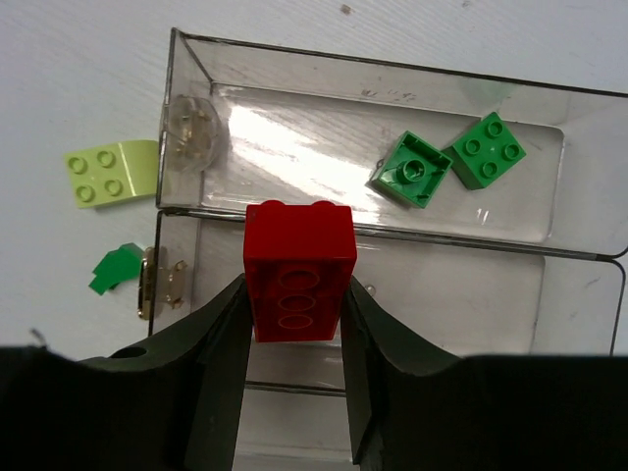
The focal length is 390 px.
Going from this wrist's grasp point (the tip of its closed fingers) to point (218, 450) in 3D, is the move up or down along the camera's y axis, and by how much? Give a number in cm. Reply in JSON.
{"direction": "down", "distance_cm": 3.3}

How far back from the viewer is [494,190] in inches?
9.51

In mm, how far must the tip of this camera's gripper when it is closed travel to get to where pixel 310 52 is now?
105

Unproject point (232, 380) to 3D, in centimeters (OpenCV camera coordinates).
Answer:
(-2.3, 3.8, 10.5)

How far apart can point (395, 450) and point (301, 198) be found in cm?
18.6

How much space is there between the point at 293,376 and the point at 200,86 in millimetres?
181

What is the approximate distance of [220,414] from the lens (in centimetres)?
9.2

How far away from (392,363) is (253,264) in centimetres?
5.1

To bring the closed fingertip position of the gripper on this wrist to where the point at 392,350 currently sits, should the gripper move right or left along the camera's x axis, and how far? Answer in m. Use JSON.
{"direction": "right", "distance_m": 0.022}

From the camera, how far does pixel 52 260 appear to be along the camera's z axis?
0.23 meters

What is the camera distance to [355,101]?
233mm

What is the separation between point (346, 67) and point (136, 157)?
0.412ft

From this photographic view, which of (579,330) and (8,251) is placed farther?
(8,251)

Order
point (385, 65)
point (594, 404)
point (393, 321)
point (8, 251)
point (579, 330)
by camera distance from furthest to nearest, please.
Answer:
point (8, 251)
point (579, 330)
point (385, 65)
point (393, 321)
point (594, 404)

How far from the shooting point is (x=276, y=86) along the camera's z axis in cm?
22.8

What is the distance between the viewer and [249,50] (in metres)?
0.17

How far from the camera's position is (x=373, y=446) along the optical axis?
2.86 inches

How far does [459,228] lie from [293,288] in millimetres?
161

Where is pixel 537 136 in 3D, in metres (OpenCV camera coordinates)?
(0.140, -0.066, 0.240)

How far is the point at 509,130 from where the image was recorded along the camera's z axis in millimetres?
218

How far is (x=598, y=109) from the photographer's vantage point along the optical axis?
19.7 cm

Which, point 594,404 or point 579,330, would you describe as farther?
point 579,330

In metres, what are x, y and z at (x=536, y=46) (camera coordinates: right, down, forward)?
(0.138, -0.121, 0.236)

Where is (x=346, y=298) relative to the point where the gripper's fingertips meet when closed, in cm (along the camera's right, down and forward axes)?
(1.6, 0.1, -2.9)

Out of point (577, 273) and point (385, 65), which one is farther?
point (577, 273)

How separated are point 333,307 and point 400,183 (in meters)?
0.12

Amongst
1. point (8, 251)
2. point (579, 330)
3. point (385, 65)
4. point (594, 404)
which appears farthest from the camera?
point (8, 251)
